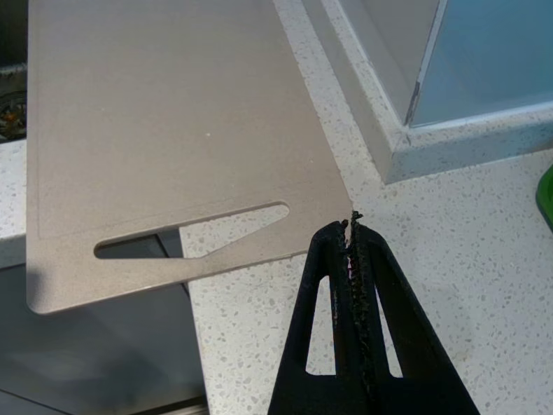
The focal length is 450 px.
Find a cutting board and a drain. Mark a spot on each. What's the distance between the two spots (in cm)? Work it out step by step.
Cutting board: pixel (176, 135), depth ~ 39.5 cm
Drain: pixel (2, 121), depth ~ 71.7 cm
Offset in the image plane ~ 38.6 cm
Depth offset = 71.7 - 39.5 = 32.2 cm
Distance = sqrt(offset in the image plane**2 + depth offset**2) = sqrt(38.6**2 + 32.2**2) = 50.3 cm
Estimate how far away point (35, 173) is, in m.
0.378
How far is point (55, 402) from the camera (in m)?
0.812
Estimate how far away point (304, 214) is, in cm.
35.9
